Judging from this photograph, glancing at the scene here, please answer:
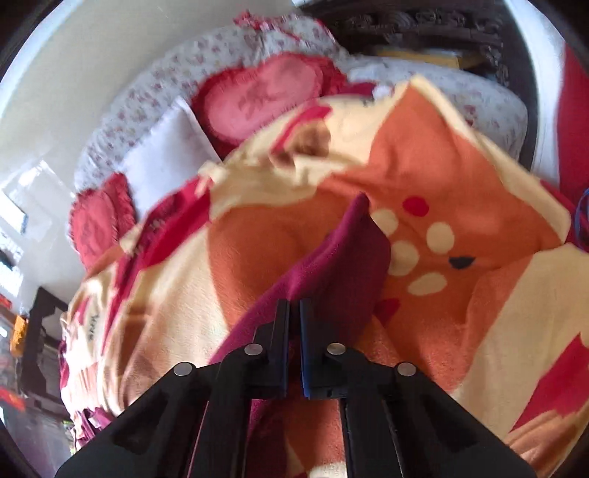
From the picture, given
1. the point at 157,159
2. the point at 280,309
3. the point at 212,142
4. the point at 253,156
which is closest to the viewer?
the point at 280,309

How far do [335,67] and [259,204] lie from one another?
0.554 metres

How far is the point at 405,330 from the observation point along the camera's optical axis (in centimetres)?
11.8

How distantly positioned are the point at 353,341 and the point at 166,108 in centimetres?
78.6

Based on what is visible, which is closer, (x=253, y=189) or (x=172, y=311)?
(x=172, y=311)

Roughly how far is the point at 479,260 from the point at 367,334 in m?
0.118

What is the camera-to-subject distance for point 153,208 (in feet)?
1.128

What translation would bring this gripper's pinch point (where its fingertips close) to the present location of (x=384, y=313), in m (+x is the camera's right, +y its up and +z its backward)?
(0.058, -0.008, -0.009)

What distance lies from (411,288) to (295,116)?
0.988 feet

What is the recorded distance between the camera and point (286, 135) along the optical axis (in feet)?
0.990

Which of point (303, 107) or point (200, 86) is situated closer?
point (303, 107)

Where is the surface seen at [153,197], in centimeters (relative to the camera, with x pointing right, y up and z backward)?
(-38.1, 13.3, -51.2)

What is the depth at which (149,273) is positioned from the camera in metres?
0.208

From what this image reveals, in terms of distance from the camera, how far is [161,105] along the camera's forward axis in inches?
20.69

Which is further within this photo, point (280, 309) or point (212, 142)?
point (212, 142)

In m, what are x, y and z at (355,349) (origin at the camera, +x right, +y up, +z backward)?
(0.022, -0.037, -0.074)

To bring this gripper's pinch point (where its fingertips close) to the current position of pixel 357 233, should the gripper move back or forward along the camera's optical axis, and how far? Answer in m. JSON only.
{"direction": "forward", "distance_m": 0.024}

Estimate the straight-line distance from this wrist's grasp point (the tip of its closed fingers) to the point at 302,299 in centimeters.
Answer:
1.9

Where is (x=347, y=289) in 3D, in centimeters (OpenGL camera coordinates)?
(3.2, -2.6, -13.4)

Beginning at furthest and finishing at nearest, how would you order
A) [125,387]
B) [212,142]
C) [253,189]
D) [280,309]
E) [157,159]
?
[212,142] → [157,159] → [253,189] → [125,387] → [280,309]

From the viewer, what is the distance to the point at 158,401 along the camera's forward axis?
48 mm

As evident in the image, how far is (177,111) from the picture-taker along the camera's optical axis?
0.514 metres

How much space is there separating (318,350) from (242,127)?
590 mm

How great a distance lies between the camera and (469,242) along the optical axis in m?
0.160

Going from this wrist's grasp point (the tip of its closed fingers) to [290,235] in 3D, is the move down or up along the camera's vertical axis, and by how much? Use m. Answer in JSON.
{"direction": "up", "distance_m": 0.046}

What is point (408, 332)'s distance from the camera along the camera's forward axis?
0.116 m

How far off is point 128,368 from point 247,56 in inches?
32.72
